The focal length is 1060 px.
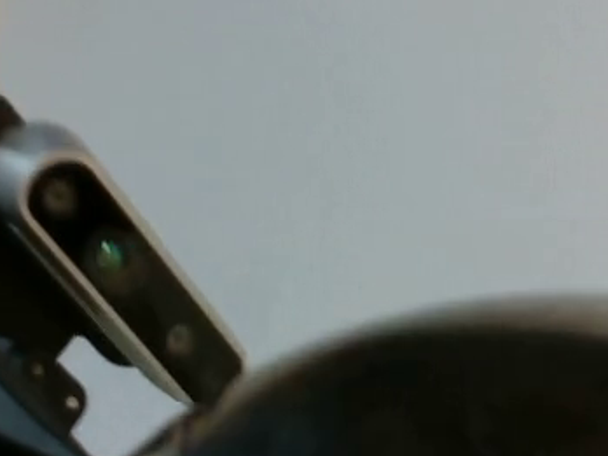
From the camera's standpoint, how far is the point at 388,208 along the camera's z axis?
65.9cm

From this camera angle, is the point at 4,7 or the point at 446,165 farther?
the point at 4,7

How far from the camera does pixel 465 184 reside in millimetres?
620

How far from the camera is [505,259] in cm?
59.6

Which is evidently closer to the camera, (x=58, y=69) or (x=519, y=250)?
(x=519, y=250)

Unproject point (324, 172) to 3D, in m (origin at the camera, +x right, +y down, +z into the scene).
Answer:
(0.013, -0.036, 0.698)

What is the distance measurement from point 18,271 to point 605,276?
40.3 cm

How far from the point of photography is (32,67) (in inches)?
35.67

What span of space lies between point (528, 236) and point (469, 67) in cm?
10.5

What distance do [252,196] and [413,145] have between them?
0.464 feet

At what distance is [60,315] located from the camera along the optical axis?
8.33 inches

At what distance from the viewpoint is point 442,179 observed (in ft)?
2.070

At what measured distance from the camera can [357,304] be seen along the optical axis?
67.3cm

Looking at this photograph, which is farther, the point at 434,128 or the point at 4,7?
the point at 4,7

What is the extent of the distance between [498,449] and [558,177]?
43.1cm

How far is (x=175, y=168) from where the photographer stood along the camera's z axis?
0.797 m

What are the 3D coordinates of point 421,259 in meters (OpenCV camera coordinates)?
(0.070, 0.019, 0.638)
